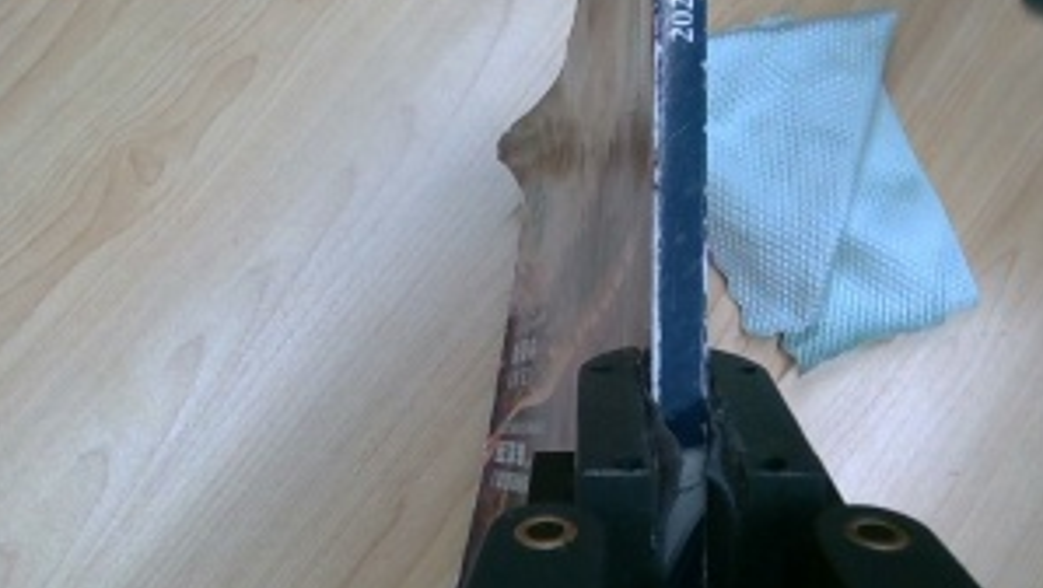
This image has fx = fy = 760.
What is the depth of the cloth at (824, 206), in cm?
30.7
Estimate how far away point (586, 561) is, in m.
0.067
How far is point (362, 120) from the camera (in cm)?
29.2
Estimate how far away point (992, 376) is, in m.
0.306
